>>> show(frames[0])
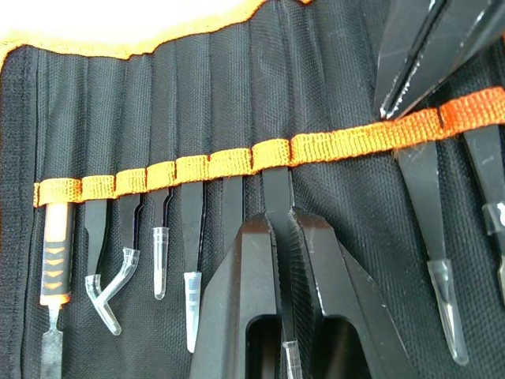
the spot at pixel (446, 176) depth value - 9cm
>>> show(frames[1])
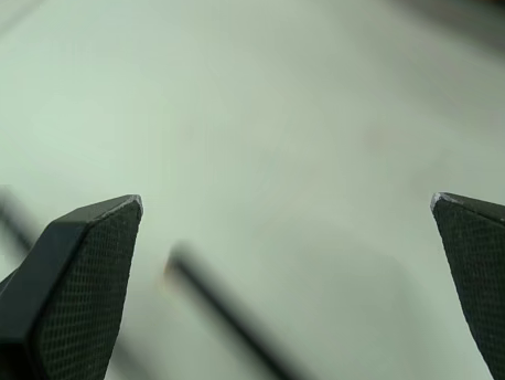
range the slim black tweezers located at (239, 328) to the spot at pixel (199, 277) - 2cm
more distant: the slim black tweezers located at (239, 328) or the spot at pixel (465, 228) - the slim black tweezers located at (239, 328)
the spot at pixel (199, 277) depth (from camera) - 15cm
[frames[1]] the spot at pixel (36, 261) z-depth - 7cm
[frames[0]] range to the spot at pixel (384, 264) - 9cm
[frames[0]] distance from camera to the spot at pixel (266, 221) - 9cm
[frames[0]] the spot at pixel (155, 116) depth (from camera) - 13cm
